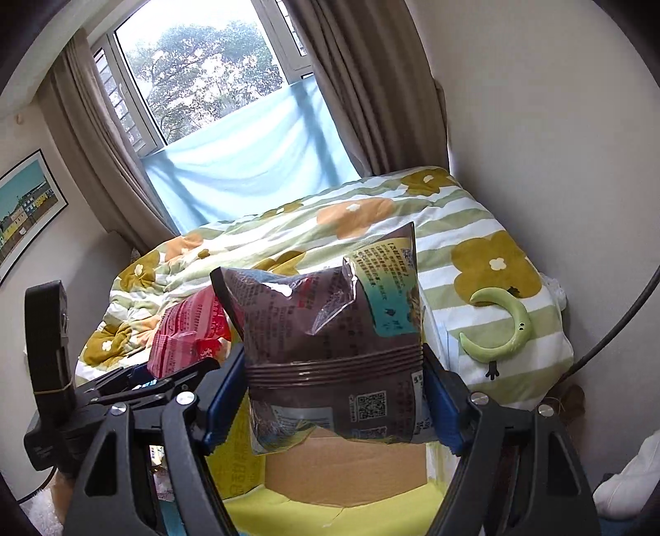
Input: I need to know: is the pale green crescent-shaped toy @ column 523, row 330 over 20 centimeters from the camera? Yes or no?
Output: yes
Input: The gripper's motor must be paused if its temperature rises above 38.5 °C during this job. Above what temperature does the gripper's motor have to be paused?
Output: The motor has to be paused above 38.5 °C.
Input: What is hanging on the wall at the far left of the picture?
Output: A framed picture
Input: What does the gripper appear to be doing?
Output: It seems to be holding a snack packet above an open box, either lifting it out or putting it in.
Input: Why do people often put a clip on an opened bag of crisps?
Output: A clip keeps air and moisture out so the crisps stay crunchy for longer.
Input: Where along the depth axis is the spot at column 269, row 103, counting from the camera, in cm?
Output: I'd say 107.1 centimeters.
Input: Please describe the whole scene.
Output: A black and blue gripper holds a shiny brown packet over an open yellow box in a bedroom. Behind it is a bed with striped, flowered bedding, with a pale green curved object lying on it. A window with brown curtains and a light blue cloth across its lower part looks out onto a tree.
